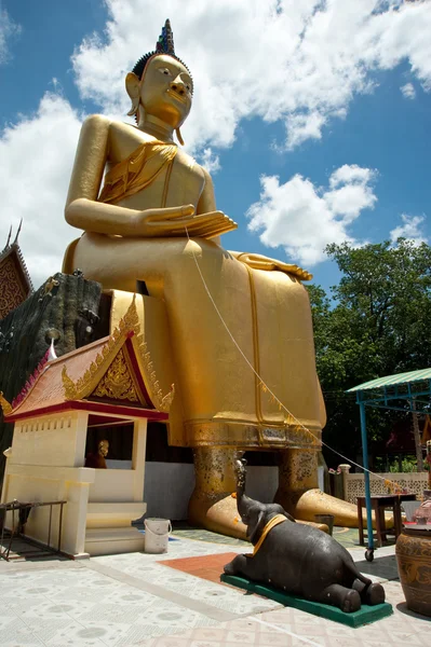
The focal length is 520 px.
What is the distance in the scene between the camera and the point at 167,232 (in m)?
11.0

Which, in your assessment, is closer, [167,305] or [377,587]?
[377,587]

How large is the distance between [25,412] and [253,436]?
4088 mm

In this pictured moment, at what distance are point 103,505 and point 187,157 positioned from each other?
30.4ft

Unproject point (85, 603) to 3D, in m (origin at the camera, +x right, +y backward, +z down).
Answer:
(-1.03, -4.08, 2.22)

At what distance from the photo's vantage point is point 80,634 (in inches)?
134

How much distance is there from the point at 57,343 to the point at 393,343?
19759mm

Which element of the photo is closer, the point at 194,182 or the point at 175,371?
the point at 175,371

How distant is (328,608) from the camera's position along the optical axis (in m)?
3.89

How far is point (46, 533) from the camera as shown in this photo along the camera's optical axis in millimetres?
6523

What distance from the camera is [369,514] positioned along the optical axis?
22.6 ft

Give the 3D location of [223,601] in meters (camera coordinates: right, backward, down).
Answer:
(0.06, -4.27, 2.30)

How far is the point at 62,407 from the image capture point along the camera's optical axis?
6.23m

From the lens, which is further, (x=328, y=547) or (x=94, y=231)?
(x=94, y=231)

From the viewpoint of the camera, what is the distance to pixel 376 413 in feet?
76.4

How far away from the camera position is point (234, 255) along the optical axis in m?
12.2

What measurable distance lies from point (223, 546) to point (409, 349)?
20.5 meters

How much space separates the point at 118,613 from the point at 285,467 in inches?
263

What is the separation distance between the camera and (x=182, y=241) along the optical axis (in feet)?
35.0

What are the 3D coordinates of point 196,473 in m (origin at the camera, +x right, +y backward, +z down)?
(-0.36, -9.41, 2.75)

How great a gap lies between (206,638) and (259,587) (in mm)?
1176

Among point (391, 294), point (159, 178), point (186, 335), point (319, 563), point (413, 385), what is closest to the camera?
point (319, 563)

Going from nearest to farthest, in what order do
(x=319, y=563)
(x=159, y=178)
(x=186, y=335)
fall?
(x=319, y=563), (x=186, y=335), (x=159, y=178)
